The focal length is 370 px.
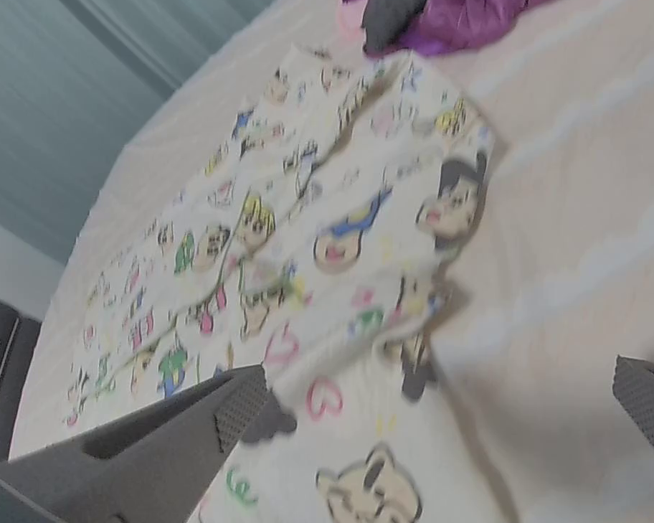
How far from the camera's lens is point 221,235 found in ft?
1.128

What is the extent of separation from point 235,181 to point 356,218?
8.59 inches

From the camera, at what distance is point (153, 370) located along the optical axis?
1.076ft

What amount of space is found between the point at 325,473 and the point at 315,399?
0.034m

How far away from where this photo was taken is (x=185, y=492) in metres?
0.071

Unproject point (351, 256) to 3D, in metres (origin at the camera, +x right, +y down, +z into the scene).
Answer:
(0.012, -0.002, 0.184)

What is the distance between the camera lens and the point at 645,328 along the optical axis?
3.95 inches

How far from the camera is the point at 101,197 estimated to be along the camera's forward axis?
120.8cm

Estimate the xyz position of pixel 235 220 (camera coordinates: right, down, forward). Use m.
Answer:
(-0.083, -0.035, 0.342)

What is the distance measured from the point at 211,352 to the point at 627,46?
0.338 m

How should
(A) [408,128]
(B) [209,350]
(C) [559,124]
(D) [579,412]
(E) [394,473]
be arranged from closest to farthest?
(D) [579,412]
(E) [394,473]
(C) [559,124]
(A) [408,128]
(B) [209,350]

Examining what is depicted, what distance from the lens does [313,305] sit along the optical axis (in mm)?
176

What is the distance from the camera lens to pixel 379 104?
261 mm

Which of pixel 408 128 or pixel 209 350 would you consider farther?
pixel 209 350

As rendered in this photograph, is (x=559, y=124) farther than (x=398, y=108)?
No

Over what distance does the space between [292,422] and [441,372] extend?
0.076 m

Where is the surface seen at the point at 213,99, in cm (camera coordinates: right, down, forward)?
(-25.3, -32.7, 74.6)

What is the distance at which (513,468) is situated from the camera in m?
0.117

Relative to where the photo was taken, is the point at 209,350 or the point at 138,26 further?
the point at 138,26

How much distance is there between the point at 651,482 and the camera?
84 millimetres

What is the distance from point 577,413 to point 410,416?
61 millimetres

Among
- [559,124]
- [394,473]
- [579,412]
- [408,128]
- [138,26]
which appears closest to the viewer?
[579,412]

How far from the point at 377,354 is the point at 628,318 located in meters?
0.104
